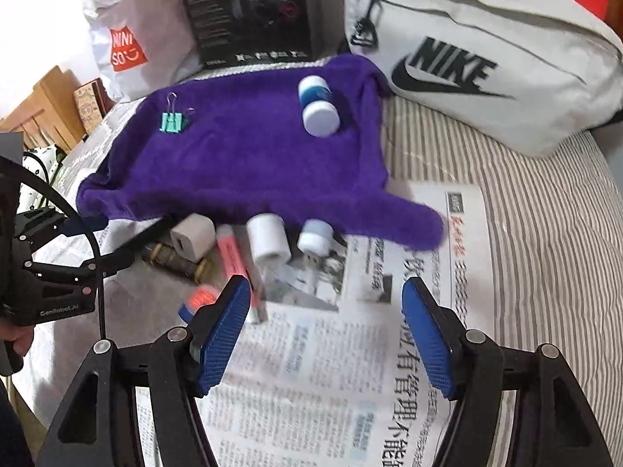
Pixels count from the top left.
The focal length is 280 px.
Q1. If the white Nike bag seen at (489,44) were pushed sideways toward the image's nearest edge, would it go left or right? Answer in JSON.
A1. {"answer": "right"}

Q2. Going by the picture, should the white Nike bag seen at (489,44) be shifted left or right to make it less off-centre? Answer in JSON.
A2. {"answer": "left"}

